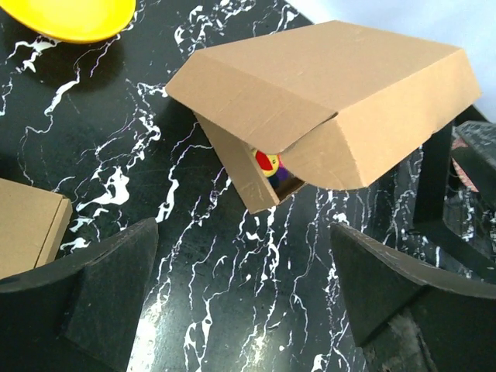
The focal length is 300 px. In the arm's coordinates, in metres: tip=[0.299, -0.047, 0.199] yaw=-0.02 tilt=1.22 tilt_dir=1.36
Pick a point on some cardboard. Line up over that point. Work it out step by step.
Cardboard: at (35, 215)
Where the gripper would land: (160, 256)
Error right in the image ≈ -0.105 m
Error up in the image ≈ 0.019 m
Image right, in the arm's axes = (cos(yaw), sin(yaw)) = (cos(-0.02), sin(-0.02)) = (1.000, -0.020)
Image up, in the arm's axes = (-sin(yaw), cos(yaw)) = (0.020, 1.000)
Move = error right × image right + error up × image up = -0.105 × (1.000, -0.020) + 0.019 × (0.020, 1.000) = (-0.105, 0.021) m
Target = tip + move = (0.299, -0.047) + (-0.105, 0.021) = (0.194, -0.026) m
Length of the move = √((-0.105)² + 0.021²) = 0.107 m
Lined up before moving (within 0.02 m)? 0.107 ≥ 0.02, so no
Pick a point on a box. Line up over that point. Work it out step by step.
Box: at (338, 97)
Where the gripper would land: (160, 256)
Error right in the image ≈ 0.089 m
Error up in the image ≈ 0.116 m
Image right, in the arm's axes = (cos(yaw), sin(yaw)) = (cos(-0.02), sin(-0.02)) = (1.000, -0.020)
Image up, in the arm's axes = (-sin(yaw), cos(yaw)) = (0.020, 1.000)
Move = error right × image right + error up × image up = 0.089 × (1.000, -0.020) + 0.116 × (0.020, 1.000) = (0.091, 0.114) m
Target = tip + move = (0.299, -0.047) + (0.091, 0.114) = (0.390, 0.067) m
Length of the move = √(0.091² + 0.114²) = 0.146 m
Lined up before moving (within 0.02 m)? 0.146 ≥ 0.02, so no
